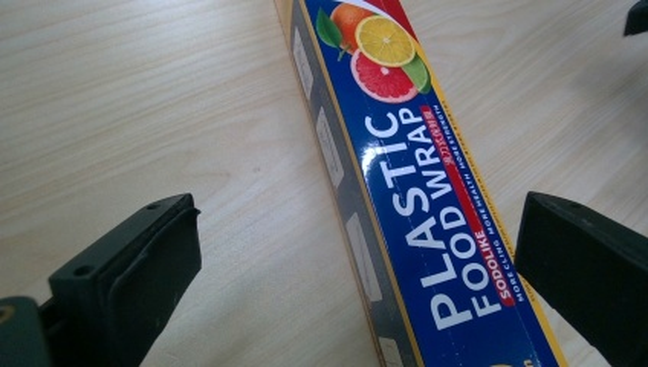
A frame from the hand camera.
Input: Taking 82 mm as the threshold, is the box at x=411, y=199 beyond it from the camera? (Y/N)
Output: Y.
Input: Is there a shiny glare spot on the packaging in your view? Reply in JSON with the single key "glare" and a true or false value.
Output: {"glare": true}
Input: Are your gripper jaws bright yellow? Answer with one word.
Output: No
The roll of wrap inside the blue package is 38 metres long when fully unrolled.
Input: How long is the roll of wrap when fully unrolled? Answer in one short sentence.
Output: The roll of wrap is 38 metres long when fully unrolled.
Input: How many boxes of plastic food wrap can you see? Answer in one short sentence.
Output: I can see one box of plastic food wrap.
